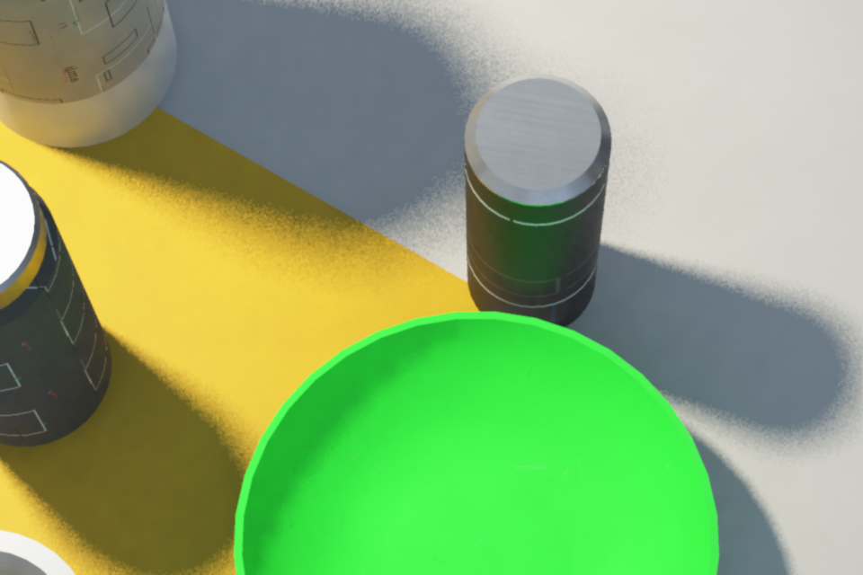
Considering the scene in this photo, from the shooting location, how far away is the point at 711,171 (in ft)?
2.967

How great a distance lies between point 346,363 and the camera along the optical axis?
2.720 feet

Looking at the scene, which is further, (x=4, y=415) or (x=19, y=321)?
(x=4, y=415)

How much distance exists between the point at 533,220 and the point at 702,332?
0.139 meters

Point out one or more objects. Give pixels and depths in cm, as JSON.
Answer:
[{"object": "can", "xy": [535, 197], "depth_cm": 75.4}]

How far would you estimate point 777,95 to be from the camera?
0.918 m

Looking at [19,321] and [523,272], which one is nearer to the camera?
[19,321]

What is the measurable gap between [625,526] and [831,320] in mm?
128

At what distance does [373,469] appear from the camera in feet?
2.774

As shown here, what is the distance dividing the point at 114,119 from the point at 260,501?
0.624ft

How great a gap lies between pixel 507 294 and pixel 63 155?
212mm

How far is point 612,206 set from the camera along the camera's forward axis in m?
0.899

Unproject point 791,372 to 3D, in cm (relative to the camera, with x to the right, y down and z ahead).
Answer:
(14.7, 3.5, 86.8)

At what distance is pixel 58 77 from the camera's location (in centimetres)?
85.8

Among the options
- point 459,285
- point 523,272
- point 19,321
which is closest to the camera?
point 19,321

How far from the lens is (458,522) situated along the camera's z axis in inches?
33.08

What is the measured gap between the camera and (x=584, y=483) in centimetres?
84.2

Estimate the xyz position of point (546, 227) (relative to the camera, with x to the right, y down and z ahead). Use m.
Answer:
(0.042, -0.022, 0.773)
